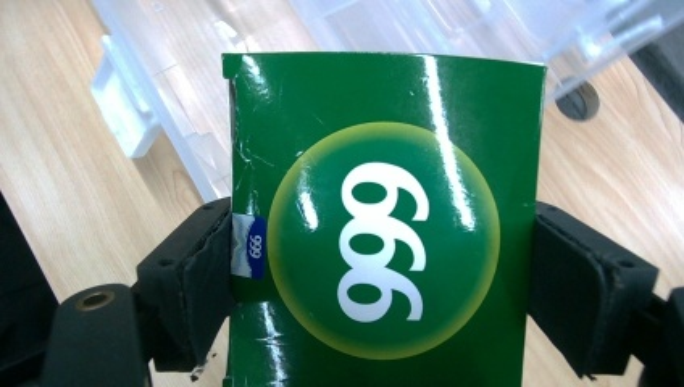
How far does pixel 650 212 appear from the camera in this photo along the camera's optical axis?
0.349 metres

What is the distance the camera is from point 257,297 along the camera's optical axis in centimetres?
8.4

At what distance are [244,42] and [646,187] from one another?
1.409ft

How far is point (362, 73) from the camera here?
77 mm

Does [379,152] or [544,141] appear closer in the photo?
[379,152]

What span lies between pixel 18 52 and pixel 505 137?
1.409ft

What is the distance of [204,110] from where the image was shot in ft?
1.071

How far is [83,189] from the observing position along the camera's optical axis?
303 millimetres

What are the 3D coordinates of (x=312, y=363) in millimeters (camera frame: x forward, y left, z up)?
(85, 7, -41)

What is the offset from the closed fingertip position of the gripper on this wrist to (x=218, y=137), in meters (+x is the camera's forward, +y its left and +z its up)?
(0.209, 0.121, 0.057)

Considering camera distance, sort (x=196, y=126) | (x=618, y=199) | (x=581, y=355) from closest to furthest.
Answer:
(x=581, y=355)
(x=196, y=126)
(x=618, y=199)

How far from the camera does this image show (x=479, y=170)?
0.079m

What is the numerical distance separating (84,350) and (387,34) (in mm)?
371

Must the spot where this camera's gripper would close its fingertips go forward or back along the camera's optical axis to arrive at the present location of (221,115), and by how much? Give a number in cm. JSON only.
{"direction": "forward", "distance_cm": 21.5}

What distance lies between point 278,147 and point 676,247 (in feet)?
1.440

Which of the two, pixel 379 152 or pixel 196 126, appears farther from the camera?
pixel 196 126

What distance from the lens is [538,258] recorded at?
81 millimetres

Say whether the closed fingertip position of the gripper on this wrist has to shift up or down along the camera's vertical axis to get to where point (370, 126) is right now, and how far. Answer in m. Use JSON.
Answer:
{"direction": "up", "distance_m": 0.021}

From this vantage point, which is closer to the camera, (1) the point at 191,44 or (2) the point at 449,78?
(2) the point at 449,78

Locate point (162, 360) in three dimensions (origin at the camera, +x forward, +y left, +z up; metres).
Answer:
(0.068, 0.035, -0.033)

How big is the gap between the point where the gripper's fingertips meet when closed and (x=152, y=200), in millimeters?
261

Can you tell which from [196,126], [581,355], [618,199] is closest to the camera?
[581,355]

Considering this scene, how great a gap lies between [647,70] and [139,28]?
0.534 metres

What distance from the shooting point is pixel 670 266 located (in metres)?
0.339

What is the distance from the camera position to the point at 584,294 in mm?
68

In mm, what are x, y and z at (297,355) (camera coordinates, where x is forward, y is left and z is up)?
(85, 11, -39)

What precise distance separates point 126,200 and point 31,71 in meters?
0.153
